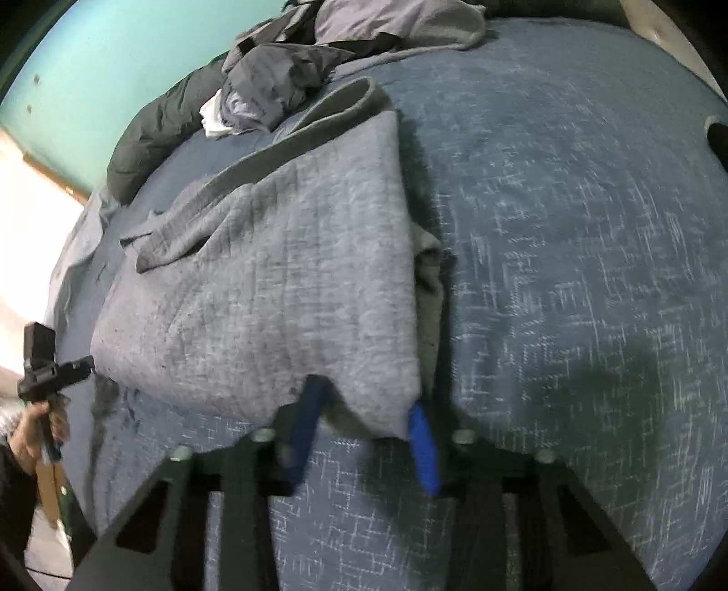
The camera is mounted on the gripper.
[request] Is the surface at (x=407, y=534) nearer to the camera than the surface at (x=190, y=135), or the other way round? Reply in plain English.
[reply] The surface at (x=190, y=135) and the surface at (x=407, y=534) differ in depth, and the closer of them is the surface at (x=407, y=534).
[request] What's the camera's distance to the surface at (x=487, y=168)? No need to be exact. Reply in plain English.
[reply] The camera sees the surface at (x=487, y=168) at a depth of 6 inches.
[request] Tell me how far into the scene the surface at (x=467, y=157) sits, measured from the camera. No need to be exact. Reply in plain English.
[reply] Along the camera's viewing axis, the surface at (x=467, y=157) is 7 inches out.
[request] how far is the surface at (x=364, y=392) from the surface at (x=190, y=135) in real life
No need to be exact. Reply in plain English.
[reply] The surface at (x=190, y=135) and the surface at (x=364, y=392) are 38 inches apart.
[request] how far is the surface at (x=409, y=107) from the surface at (x=467, y=157) in real life
No need to be exact. Reply in plain English.
[reply] The 3D distance between the surface at (x=467, y=157) and the surface at (x=409, y=107) comes to 5 inches.
[request] Figure out the depth difference between the surface at (x=409, y=107) and the closer surface at (x=364, y=392)
No need to be exact. Reply in plain English.
[reply] The difference in camera distance, the surface at (x=409, y=107) minus the surface at (x=364, y=392), is 5 inches.
[request] i need the depth for the surface at (x=432, y=369)
No need to be exact. Reply in plain English.
[reply] As far as I can tell, the surface at (x=432, y=369) is 5 inches from the camera.
